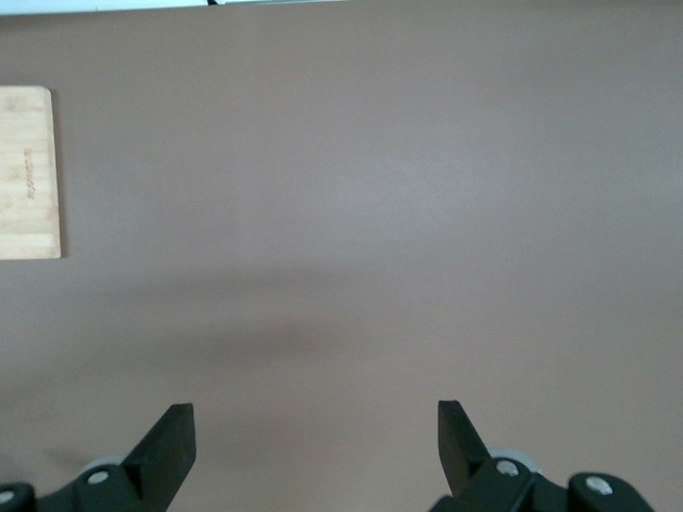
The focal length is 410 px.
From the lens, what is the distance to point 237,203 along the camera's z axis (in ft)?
1.94

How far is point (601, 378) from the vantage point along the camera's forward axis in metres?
0.61

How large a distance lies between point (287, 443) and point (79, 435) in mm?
314

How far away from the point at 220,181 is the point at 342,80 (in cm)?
22.4

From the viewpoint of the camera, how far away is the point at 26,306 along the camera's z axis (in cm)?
60.1

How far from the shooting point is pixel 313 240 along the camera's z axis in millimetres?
596

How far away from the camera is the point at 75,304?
1.974 ft

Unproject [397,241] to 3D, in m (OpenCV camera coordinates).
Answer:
(0.077, -0.023, 0.596)

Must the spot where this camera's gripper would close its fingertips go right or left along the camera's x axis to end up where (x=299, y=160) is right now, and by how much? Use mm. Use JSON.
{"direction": "left", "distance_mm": 53}

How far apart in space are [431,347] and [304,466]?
26.3 cm

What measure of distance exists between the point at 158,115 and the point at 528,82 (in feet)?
1.73

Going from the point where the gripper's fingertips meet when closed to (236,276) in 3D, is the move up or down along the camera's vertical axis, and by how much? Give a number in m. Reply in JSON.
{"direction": "up", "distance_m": 0.032}

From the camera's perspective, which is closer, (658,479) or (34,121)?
(34,121)

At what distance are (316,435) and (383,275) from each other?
26.1cm

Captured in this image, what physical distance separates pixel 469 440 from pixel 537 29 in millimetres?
636

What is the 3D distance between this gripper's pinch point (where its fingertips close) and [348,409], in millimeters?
480

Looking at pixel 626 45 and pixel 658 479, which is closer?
pixel 626 45

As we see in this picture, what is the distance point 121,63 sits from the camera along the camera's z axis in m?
0.58

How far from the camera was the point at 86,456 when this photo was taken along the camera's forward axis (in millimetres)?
618

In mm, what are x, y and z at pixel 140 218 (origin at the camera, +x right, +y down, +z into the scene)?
(-294, -57, 593)

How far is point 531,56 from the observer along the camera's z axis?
1.896 ft

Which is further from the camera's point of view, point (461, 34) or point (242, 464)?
point (242, 464)

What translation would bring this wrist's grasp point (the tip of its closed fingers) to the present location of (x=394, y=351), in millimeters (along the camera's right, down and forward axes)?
(84, 78, 444)

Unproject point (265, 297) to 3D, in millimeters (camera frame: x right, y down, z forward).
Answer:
(-115, 57, 602)

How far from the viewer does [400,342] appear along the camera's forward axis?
607mm
